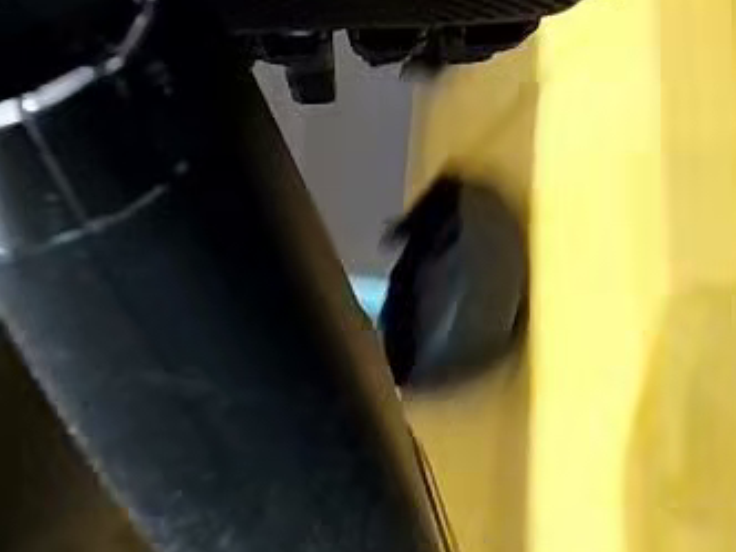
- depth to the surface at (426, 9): 7 cm
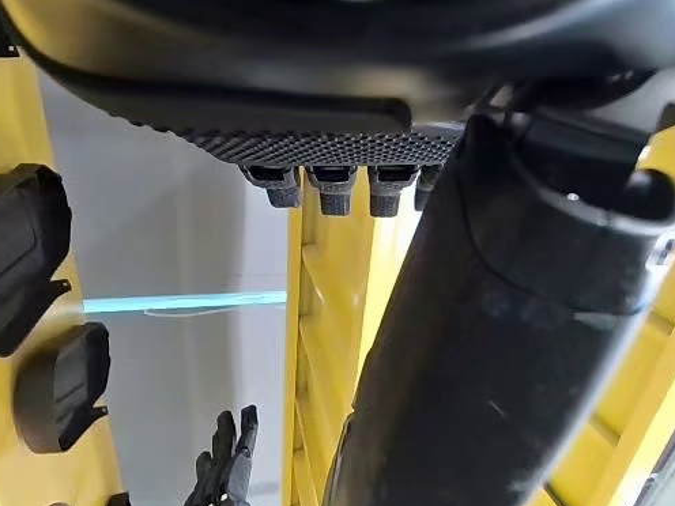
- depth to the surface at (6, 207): 43 cm
